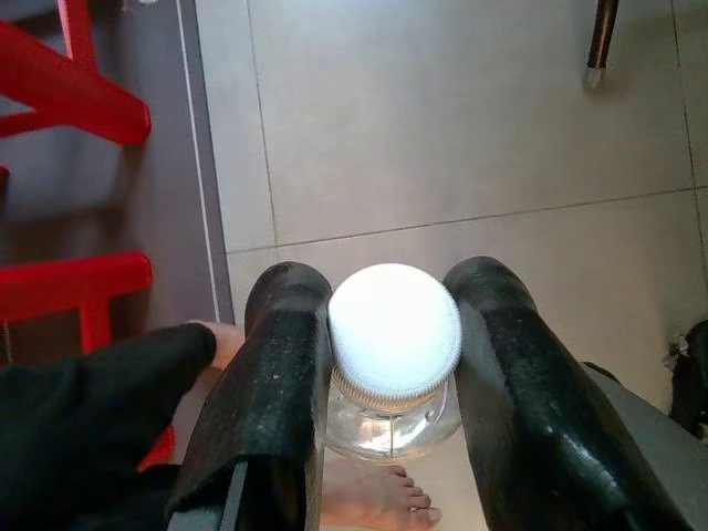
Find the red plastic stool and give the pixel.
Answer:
(66, 93)

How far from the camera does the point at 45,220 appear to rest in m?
0.823

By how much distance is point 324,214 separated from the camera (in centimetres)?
71.0

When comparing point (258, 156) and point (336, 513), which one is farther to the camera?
point (258, 156)

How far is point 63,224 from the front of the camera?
2.669 ft

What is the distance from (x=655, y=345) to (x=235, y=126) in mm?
707

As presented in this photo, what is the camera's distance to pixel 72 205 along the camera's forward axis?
0.807m

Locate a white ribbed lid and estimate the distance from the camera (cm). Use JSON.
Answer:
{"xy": [395, 333], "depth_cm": 8.3}

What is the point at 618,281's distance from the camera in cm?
62.9

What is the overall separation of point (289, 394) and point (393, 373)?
0.027 meters

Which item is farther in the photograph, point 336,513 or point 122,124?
point 122,124

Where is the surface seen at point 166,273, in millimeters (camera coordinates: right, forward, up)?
(-327, 761, -13)

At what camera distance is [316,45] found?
712 mm

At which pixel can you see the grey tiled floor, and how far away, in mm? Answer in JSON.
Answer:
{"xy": [443, 123], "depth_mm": 674}

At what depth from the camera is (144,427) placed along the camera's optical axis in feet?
1.167

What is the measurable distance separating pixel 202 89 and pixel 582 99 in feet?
1.930

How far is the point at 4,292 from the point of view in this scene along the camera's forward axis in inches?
20.19

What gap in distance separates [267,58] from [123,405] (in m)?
0.586

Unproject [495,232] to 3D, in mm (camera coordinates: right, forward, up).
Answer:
(196, 660, 48)

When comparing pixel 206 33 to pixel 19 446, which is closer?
pixel 19 446
